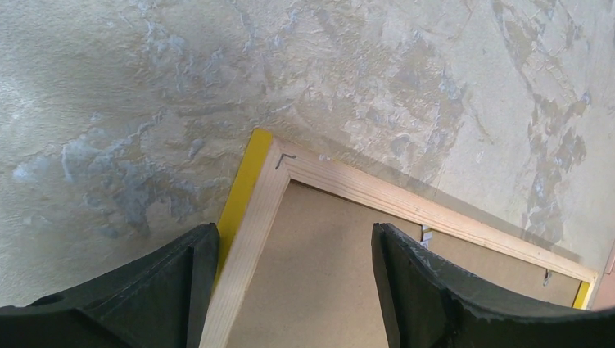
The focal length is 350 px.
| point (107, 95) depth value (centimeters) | 13 |
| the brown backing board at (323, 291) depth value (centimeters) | 19 |
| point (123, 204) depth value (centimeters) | 14 |
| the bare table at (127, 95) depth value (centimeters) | 13 |
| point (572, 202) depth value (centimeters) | 35 |
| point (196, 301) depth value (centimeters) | 12 |
